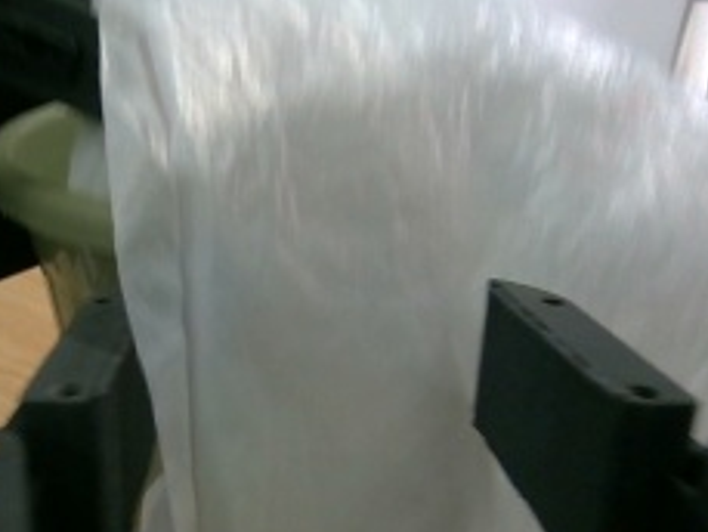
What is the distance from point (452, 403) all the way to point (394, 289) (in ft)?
0.078

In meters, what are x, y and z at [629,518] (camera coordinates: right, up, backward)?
(0.030, -0.028, -0.077)

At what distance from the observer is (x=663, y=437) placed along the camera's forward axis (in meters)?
0.075

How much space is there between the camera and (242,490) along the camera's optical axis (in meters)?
0.098

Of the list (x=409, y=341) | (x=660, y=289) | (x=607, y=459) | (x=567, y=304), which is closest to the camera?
(x=607, y=459)

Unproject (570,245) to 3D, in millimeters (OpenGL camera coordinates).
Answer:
(41, 4, -135)

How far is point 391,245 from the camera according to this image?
0.116 meters

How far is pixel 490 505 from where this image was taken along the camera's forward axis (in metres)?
0.127

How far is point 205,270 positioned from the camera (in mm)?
93

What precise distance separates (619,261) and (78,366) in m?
0.104

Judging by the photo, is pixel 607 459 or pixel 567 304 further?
pixel 567 304

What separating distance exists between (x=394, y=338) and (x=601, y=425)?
1.72 inches

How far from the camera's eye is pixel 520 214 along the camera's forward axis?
134 mm

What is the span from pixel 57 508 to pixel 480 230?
3.48 inches

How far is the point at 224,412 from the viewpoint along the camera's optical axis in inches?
3.75

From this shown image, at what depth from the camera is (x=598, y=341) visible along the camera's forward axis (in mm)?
87

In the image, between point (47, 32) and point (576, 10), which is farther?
point (576, 10)

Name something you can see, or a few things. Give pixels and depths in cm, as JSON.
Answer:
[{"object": "hanging bag", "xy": [381, 233], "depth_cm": 11.5}]
